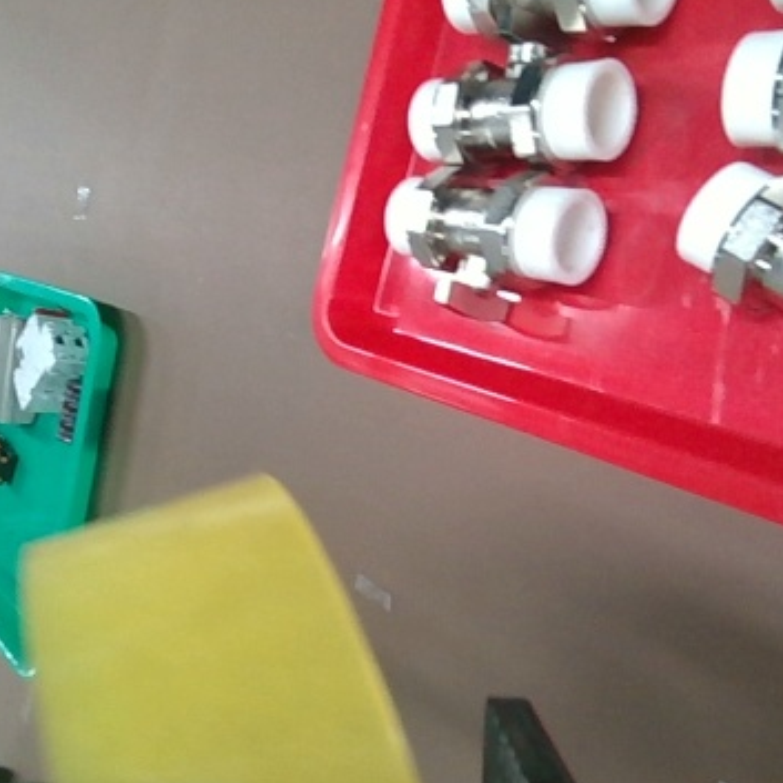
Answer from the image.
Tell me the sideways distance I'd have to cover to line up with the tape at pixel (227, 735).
left 0.1 cm
